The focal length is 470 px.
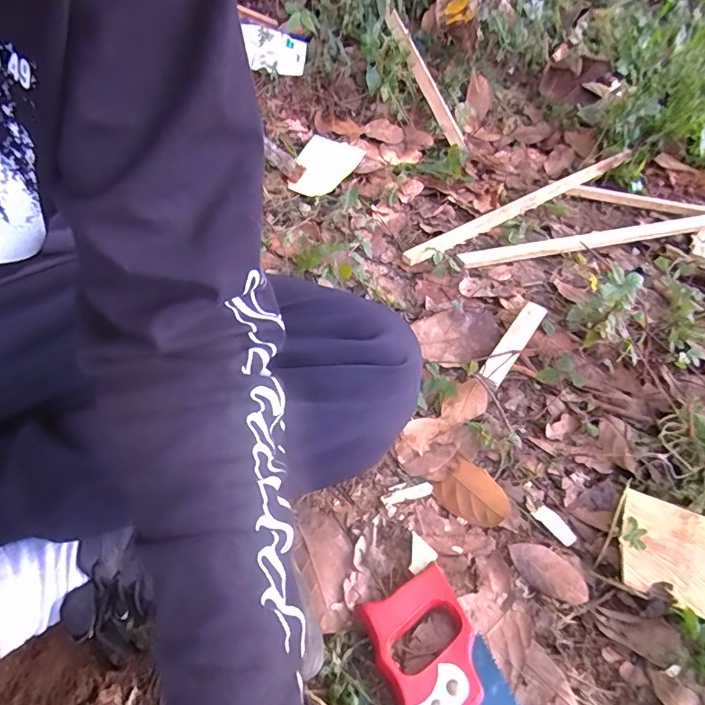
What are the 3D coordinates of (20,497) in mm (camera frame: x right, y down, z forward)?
(-225, 98, 325)

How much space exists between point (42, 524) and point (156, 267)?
22.0 centimetres

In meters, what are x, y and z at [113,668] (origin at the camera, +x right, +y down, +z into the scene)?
(-0.191, 0.253, 0.380)

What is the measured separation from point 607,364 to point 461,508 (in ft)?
1.009

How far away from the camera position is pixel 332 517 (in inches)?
18.92

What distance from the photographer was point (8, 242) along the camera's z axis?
258 millimetres

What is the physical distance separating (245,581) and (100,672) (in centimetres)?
27.7

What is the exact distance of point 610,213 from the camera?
1.065 m

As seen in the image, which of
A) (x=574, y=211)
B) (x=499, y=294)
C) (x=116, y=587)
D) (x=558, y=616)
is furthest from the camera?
(x=574, y=211)

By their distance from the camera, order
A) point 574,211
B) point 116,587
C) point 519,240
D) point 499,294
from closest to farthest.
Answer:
point 116,587, point 499,294, point 519,240, point 574,211

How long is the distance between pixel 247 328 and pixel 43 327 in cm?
21.5

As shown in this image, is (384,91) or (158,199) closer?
(158,199)

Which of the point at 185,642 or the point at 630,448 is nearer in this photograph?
the point at 185,642

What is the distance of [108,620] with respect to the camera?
0.361 metres

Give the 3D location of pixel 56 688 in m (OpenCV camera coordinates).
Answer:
(-0.227, 0.259, 0.366)

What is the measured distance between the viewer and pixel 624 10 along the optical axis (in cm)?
141.4

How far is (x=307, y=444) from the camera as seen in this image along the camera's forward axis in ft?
1.163

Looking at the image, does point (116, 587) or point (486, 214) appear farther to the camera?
point (486, 214)

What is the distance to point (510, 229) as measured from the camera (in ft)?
3.041

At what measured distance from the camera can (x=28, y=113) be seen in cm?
20.0

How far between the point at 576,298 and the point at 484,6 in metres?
0.920

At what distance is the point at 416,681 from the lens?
362 millimetres

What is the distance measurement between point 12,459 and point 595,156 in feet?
4.454
